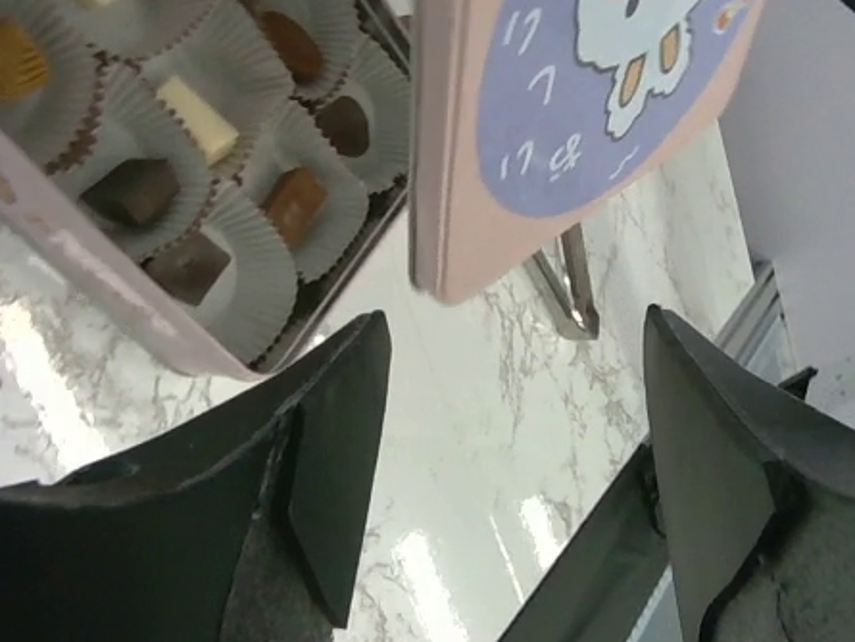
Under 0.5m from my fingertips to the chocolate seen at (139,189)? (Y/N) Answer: Y
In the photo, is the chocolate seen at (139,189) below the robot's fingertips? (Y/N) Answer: N
